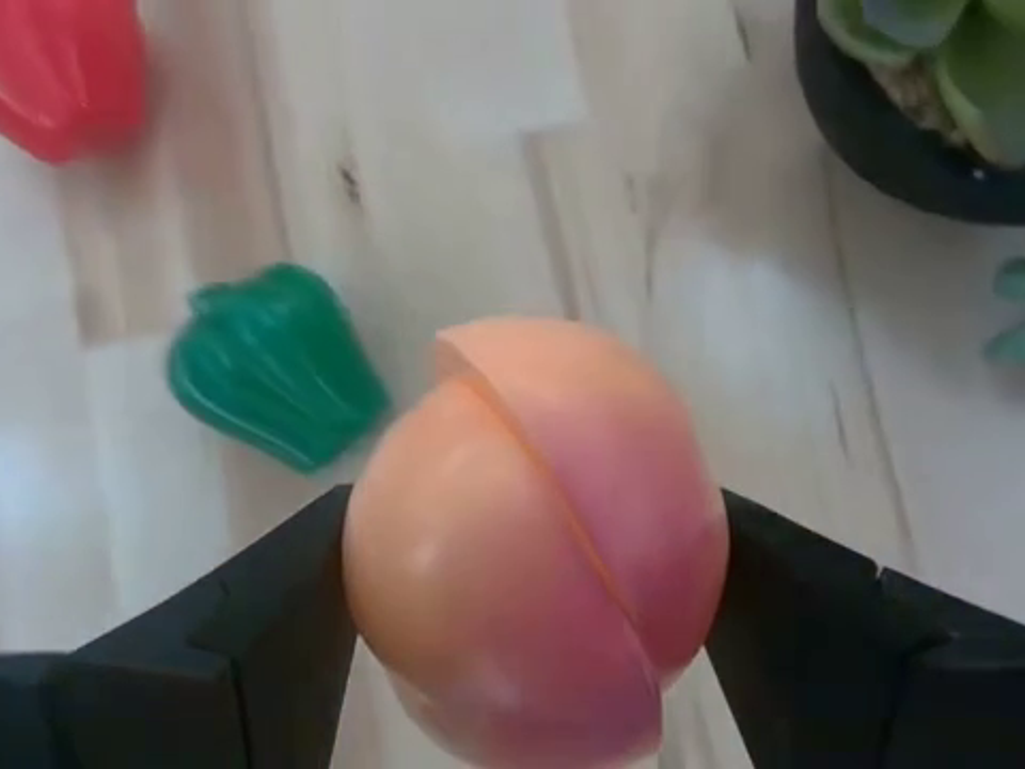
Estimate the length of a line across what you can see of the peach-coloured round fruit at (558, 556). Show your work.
Real size ≈ 4.4 cm
Endpoints: (365, 471), (711, 624)
Apparent size = sqrt((711 - 365)^2 + (624 - 471)^2) = 378 px
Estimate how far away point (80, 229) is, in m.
0.233
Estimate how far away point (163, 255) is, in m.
0.226
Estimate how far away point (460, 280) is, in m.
0.203
